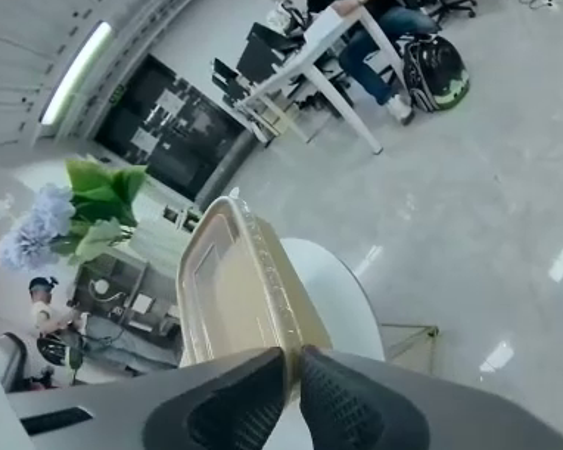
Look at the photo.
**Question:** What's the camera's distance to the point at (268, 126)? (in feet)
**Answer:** Approx. 12.2 ft

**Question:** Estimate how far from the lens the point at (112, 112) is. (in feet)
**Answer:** Approx. 12.9 ft

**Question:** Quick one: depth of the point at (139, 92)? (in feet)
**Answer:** Approx. 13.1 ft

